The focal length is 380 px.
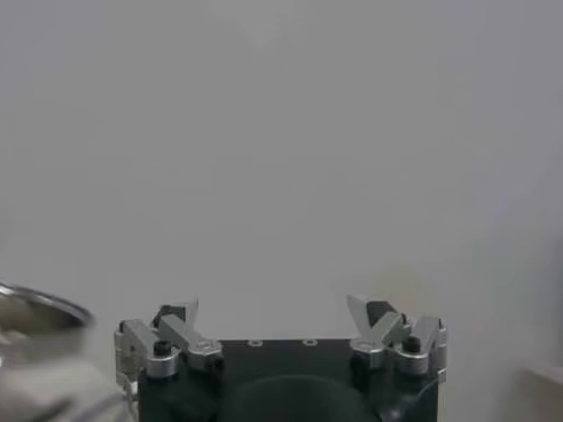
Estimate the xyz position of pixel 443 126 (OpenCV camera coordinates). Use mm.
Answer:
(276, -144, 671)

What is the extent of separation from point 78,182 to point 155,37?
0.314 m

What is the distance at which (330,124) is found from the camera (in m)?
0.678

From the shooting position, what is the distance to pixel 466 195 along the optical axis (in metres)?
0.649

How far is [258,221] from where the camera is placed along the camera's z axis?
25.69 inches

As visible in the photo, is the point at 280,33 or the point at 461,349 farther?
the point at 280,33

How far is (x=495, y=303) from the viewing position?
2.037 feet

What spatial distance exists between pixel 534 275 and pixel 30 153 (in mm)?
902

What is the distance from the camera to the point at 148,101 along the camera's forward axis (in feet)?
2.288

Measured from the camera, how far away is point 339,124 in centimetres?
67.7

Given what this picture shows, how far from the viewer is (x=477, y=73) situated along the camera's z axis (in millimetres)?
680

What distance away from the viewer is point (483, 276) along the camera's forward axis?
628mm

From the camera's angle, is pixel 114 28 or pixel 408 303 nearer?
pixel 408 303

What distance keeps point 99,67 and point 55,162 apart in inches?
7.91

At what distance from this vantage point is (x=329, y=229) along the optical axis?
64.7 cm

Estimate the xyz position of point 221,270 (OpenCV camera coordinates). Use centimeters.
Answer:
(-10.2, 10.0, 64.1)

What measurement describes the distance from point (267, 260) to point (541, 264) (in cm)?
43.8

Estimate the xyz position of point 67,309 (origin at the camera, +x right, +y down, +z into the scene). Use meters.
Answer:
(-0.244, 0.111, 0.414)

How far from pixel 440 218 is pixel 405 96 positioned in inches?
8.69

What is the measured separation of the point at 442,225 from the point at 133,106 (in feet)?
1.926
